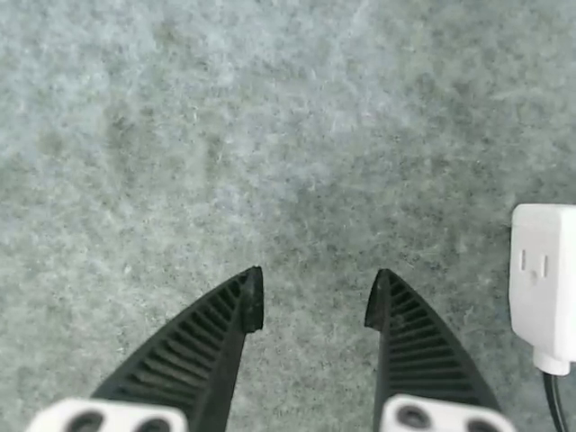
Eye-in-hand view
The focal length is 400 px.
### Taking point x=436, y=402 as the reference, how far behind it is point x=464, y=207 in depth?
Approximately 0.076 m

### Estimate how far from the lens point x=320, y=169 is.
Approximately 0.151 m

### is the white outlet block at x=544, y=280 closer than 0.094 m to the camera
No

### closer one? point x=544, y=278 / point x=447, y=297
Point x=544, y=278

